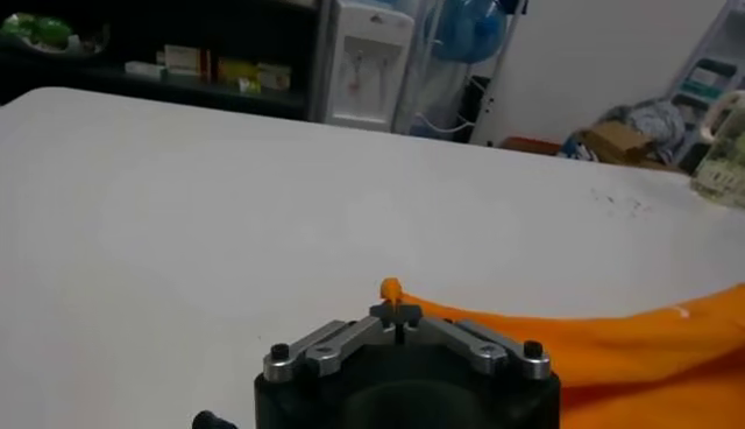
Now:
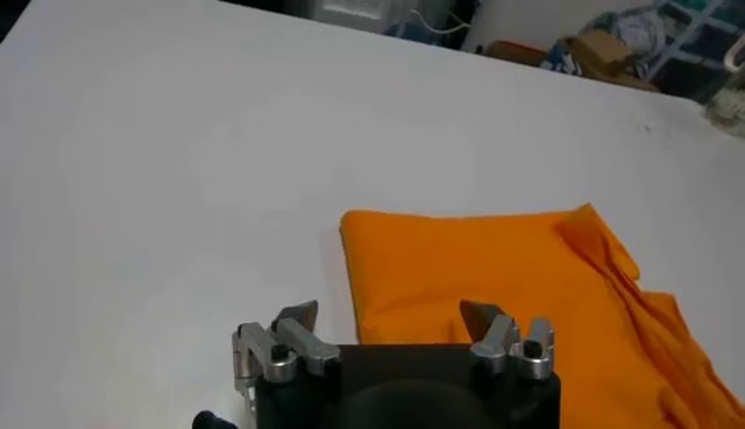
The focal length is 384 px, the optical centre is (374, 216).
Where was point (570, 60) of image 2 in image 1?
[584, 149]
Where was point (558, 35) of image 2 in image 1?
[570, 129]
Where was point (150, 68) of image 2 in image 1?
[68, 149]
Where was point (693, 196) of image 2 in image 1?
[652, 265]
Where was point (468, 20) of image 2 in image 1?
[473, 119]
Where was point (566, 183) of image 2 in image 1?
[478, 248]
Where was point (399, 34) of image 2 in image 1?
[406, 133]
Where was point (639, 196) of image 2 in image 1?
[574, 263]
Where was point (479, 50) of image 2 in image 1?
[489, 144]
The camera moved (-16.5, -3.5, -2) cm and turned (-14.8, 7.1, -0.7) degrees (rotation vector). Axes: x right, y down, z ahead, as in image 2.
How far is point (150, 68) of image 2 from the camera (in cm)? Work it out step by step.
Same point in image 1: (68, 149)
Lens distortion: small
Corrected for the turn = (68, 149) rotated by (14.8, -7.1, 0.7) degrees = (-52, 18)
Parallax in x = -52 - 150 = -202 px
Pixels from centre = -52 - 374 = -426 px
Depth = (focal length × move right - pixels from centre × move ahead) / parallax = (384 × (-16.5) - (-426) × (-2)) / (-202) = (-6336 - 852) / (-202) = -7188 / (-202) = 35.6 cm
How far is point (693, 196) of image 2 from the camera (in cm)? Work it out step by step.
Same point in image 1: (652, 265)
Lens distortion: small
Corrected for the turn = (652, 265) rotated by (14.8, -7.1, 0.7) degrees = (585, 168)
Parallax in x = 585 - 693 = -108 px
Pixels from centre = 585 - 374 = 211 px
Depth = (focal length × move right - pixels from centre × move ahead) / parallax = (384 × (-16.5) - 211 × (-2)) / (-108) = (-6336 - (-422)) / (-108) = -5914 / (-108) = 54.8 cm
